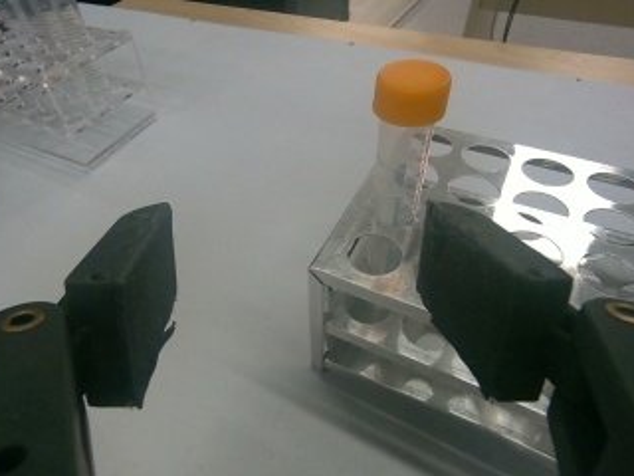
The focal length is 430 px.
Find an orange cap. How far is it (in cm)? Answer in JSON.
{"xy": [415, 82], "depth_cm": 11.9}
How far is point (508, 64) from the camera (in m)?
0.419
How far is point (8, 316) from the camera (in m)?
0.068
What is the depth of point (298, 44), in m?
0.441
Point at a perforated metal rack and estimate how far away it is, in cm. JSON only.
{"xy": [599, 213], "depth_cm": 15.6}
